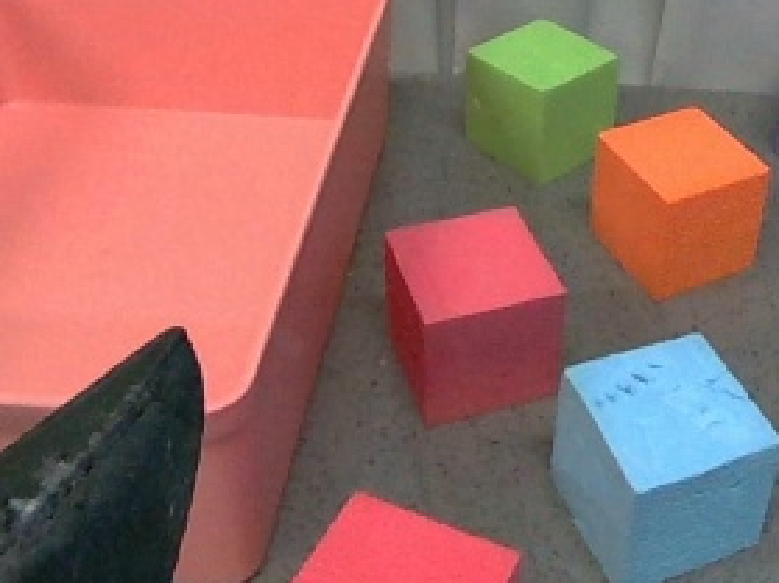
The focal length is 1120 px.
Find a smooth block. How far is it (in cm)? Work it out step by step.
Pixel: (665, 458)
Opposite edges: (625, 352), (707, 563)
Size in pixels = sqrt((707 - 625)**2 + (563 - 352)**2) = 226 px
True size ~ 8.2 cm
Depth = focal length * true size / size in pixels = 1120 * 8.2 / 226 = 40.6 cm
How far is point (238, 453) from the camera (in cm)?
35.3
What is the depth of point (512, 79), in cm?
59.3
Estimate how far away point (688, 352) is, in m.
0.422
